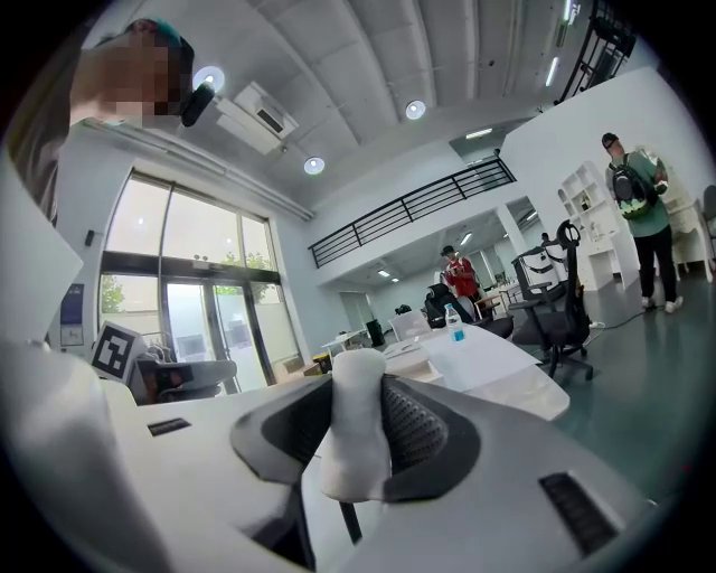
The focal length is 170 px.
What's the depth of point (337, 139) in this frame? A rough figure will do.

The depth of point (337, 139) is 406 cm.

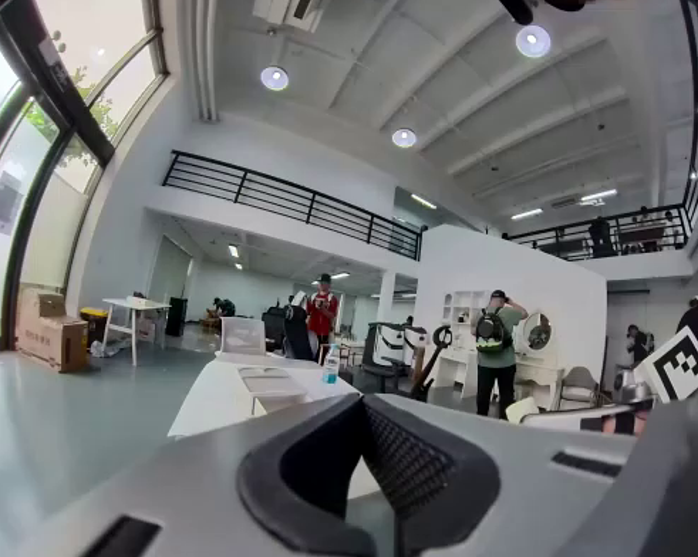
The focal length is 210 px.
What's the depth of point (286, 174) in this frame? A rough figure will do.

The depth of point (286, 174) is 485 cm.

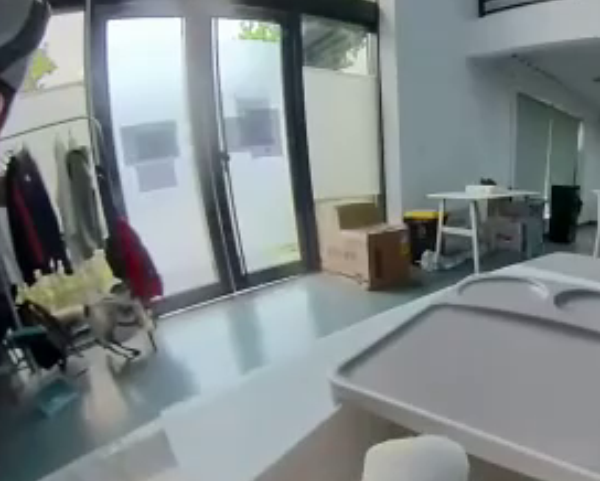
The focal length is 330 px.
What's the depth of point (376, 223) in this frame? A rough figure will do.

The depth of point (376, 223) is 366 cm.

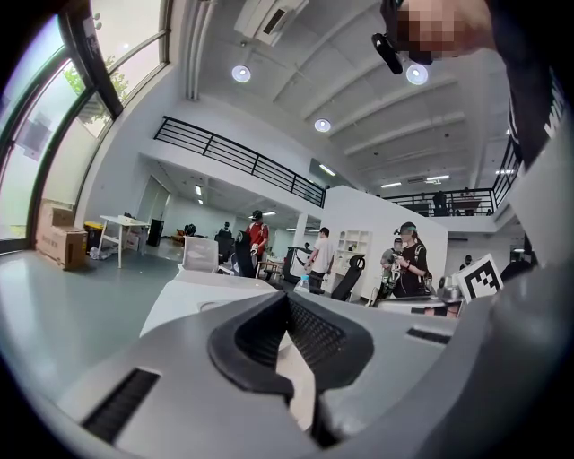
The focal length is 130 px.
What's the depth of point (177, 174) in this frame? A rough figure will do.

The depth of point (177, 174) is 388 cm.

